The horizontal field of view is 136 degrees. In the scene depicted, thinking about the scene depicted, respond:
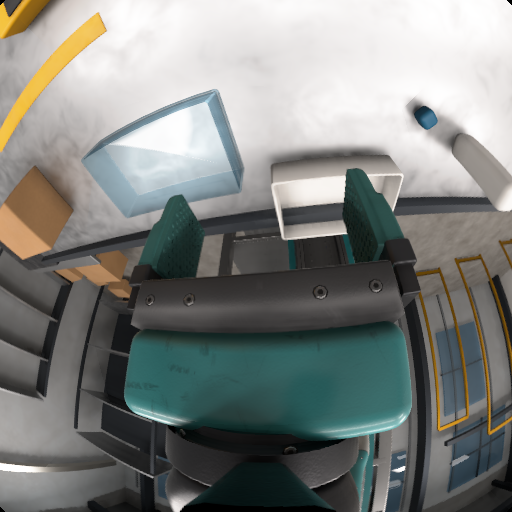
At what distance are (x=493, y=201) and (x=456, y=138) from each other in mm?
125

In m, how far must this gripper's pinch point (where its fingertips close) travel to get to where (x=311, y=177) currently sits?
0.178

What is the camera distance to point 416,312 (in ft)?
8.731

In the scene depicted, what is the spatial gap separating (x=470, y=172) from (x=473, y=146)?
0.043m

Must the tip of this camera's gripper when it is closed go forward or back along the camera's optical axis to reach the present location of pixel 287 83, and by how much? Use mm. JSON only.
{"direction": "forward", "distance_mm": 80}

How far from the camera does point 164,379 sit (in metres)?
0.055

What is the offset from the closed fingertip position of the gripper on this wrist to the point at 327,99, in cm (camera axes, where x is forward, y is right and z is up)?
(9.3, 8.7, 17.3)

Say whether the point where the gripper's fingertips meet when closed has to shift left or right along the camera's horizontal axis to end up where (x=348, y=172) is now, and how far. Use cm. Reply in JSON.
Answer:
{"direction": "right", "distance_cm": 4.2}

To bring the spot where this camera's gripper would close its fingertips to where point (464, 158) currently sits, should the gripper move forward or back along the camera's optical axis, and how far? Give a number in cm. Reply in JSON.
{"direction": "forward", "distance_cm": 7.4}

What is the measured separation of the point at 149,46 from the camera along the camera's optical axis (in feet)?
0.498

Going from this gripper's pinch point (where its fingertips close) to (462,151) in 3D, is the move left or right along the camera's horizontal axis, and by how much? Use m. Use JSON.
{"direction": "right", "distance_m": 0.322}

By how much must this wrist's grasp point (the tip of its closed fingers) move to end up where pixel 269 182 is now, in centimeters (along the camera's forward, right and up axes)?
(21.9, 1.6, 9.1)

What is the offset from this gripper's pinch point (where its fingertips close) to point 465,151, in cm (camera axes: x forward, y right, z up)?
(6.6, 32.1, 13.1)

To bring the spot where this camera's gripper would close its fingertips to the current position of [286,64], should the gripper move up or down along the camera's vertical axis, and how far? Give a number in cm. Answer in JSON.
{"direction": "up", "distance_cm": 19.8}

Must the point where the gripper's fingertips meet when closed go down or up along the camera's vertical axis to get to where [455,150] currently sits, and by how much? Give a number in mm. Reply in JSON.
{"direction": "up", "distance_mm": 143}

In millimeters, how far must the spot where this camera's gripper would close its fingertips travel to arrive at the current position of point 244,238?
700

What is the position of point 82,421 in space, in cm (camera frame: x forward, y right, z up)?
(194.8, -284.4, -271.3)

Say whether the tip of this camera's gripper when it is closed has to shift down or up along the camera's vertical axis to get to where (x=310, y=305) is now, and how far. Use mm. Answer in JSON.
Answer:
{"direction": "down", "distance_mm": 47}

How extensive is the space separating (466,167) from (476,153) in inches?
1.37

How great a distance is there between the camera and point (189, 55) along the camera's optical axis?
17.2 cm
